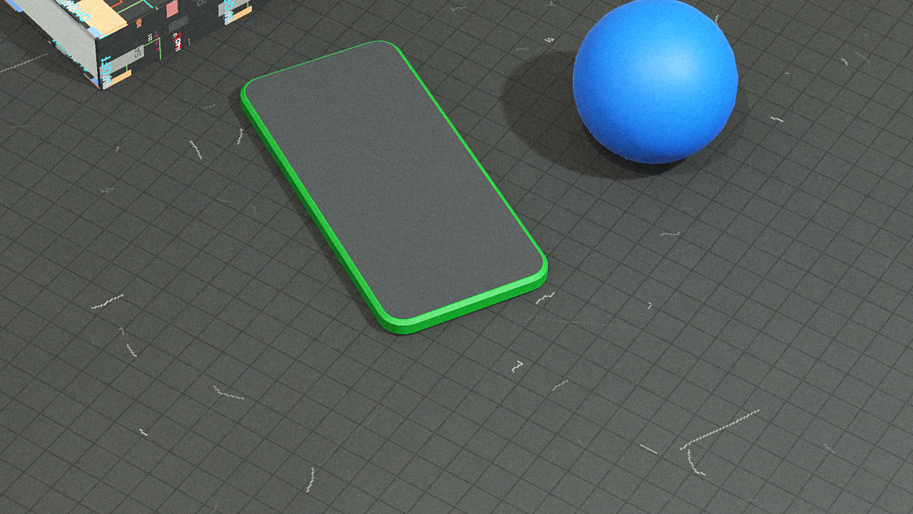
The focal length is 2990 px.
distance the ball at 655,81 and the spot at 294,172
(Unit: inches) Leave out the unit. 5.9
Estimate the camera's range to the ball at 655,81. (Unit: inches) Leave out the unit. 46.2
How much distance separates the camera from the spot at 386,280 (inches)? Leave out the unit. 45.8
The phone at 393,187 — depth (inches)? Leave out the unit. 47.1
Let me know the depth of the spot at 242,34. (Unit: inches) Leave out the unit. 49.9
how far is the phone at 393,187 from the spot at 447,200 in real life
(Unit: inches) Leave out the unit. 0.9
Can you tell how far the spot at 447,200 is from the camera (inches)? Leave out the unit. 47.0
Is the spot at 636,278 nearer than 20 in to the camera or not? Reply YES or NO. NO
